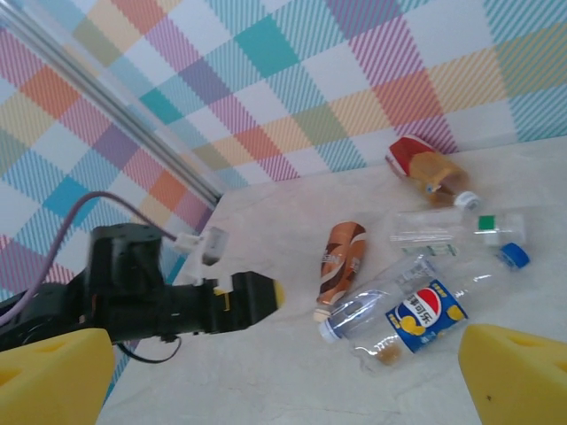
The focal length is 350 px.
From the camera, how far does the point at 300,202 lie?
775mm

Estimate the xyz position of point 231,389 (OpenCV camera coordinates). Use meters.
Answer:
(-0.079, 0.290, 0.571)

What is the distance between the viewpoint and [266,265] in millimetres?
712

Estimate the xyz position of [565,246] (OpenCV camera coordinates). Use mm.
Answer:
(339, 39, 408)

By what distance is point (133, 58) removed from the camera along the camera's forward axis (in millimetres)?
716

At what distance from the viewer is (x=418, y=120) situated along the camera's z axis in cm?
58.3

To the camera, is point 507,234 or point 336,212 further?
point 336,212

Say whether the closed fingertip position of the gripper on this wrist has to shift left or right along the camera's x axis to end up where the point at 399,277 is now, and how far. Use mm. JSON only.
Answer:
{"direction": "right", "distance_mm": 155}

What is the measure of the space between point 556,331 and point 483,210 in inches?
7.37

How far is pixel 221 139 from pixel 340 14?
425 mm

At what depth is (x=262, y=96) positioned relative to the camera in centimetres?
67.0

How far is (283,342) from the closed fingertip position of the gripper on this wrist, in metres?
0.506

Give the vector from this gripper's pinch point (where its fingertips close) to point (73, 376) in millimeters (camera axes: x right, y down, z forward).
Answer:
(-48, 1, -16)

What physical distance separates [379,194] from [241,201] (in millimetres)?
405

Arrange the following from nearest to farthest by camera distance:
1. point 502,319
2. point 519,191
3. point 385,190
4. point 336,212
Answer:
point 502,319, point 519,191, point 385,190, point 336,212

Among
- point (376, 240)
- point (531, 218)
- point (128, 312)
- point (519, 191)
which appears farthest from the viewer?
point (376, 240)

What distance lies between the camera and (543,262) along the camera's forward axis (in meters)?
0.413

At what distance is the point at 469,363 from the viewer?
0.089 m

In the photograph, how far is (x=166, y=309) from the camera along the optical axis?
1.243 feet

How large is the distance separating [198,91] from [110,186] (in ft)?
1.091

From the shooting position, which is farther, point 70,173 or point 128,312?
point 70,173

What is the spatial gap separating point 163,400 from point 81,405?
2.183ft

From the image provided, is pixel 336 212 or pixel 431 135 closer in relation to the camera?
pixel 431 135

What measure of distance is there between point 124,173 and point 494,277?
816mm

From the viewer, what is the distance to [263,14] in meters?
0.531

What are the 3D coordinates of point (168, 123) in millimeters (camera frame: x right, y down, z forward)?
(-272, -222, 855)

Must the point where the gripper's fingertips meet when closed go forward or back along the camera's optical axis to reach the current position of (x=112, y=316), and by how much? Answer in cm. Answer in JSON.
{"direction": "forward", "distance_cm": 25.4}
